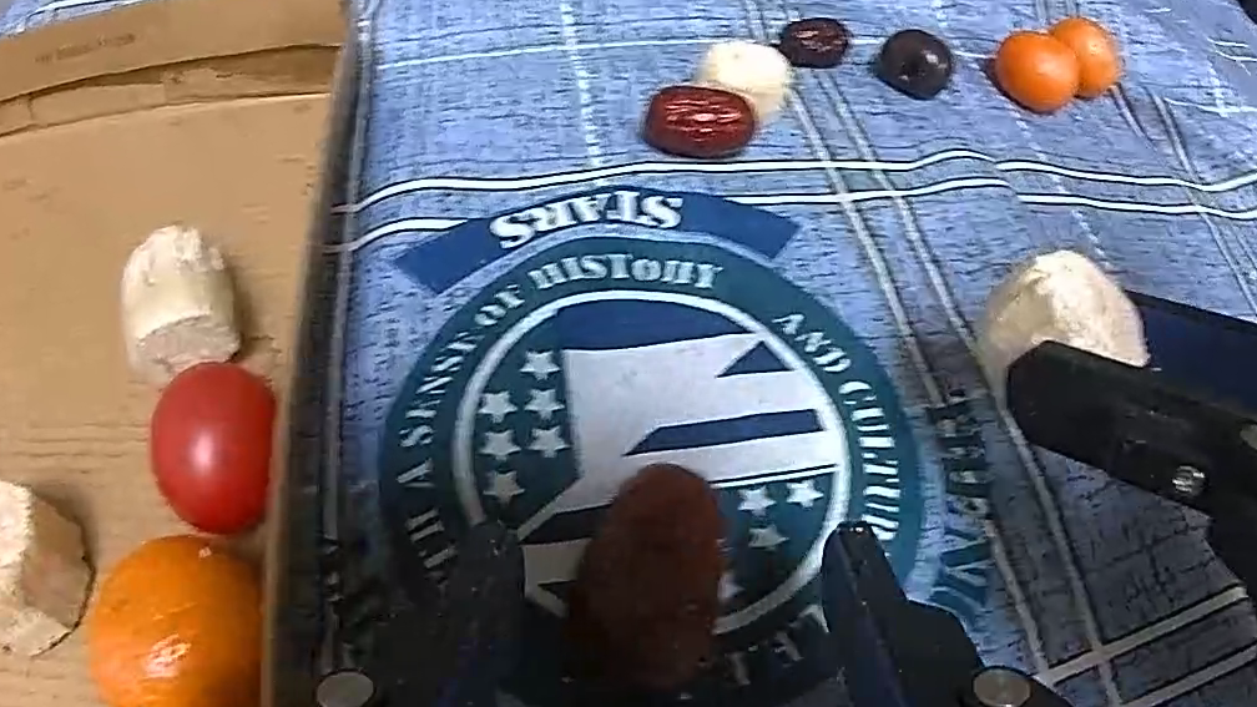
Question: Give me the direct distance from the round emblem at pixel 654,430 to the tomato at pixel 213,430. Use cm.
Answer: 9.1

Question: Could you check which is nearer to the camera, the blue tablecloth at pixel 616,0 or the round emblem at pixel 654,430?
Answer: round emblem

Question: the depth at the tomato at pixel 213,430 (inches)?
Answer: 4.6

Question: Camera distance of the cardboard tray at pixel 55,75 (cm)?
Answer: 18.4

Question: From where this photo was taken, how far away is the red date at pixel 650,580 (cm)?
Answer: 12.9

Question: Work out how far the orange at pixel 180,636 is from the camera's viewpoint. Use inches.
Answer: 3.6

